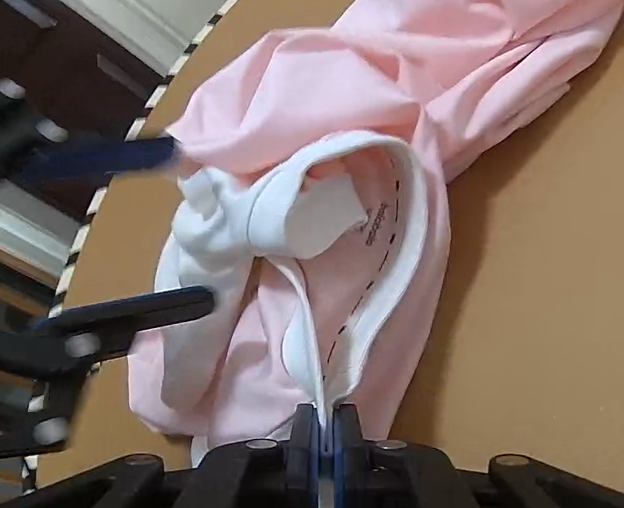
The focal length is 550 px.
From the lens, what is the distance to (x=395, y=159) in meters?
0.160

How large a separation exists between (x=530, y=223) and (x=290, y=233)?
98 mm

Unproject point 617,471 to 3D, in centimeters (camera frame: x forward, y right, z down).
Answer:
(13.4, 8.8, 6.1)

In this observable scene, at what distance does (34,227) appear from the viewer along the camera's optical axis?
202.3cm

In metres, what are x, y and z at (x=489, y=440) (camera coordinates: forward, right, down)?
(0.167, 0.058, 0.060)

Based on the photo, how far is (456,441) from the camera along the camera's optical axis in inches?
6.87

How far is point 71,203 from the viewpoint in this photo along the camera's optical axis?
2.121 m

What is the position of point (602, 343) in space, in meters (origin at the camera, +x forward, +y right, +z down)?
(0.156, 0.091, 0.027)

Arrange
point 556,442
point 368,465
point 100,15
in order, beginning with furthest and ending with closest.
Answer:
point 100,15, point 556,442, point 368,465

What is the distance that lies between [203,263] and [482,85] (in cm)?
12.7

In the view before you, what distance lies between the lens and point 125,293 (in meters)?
0.394

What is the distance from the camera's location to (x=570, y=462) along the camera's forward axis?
0.476 feet

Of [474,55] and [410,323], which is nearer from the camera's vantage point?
[410,323]

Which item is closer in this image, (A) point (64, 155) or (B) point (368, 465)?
(B) point (368, 465)

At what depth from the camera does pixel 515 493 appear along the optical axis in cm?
7.6

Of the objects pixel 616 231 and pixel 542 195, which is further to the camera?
pixel 542 195

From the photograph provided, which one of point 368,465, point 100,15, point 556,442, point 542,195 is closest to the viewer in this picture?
point 368,465

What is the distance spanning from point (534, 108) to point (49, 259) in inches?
86.59

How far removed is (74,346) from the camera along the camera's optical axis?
13.3 cm

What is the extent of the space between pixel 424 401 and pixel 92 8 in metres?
1.225

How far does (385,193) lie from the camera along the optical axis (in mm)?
169

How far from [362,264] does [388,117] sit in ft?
0.195

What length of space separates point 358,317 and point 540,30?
14.9 cm
